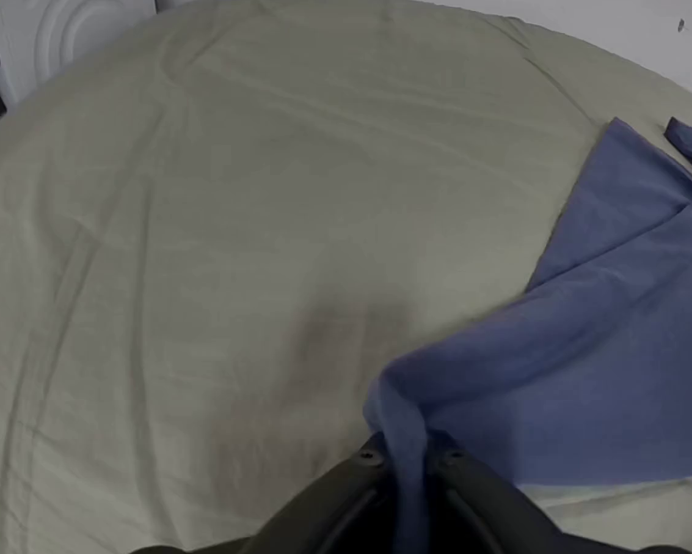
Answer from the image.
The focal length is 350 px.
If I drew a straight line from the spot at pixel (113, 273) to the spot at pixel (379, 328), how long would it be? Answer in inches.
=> 5.7 in
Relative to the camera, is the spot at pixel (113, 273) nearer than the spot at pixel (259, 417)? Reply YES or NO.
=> NO
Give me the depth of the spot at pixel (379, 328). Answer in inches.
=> 5.3 in
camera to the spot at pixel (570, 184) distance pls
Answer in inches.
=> 7.1 in
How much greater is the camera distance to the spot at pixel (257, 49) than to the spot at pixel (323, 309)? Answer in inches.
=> 8.0 in
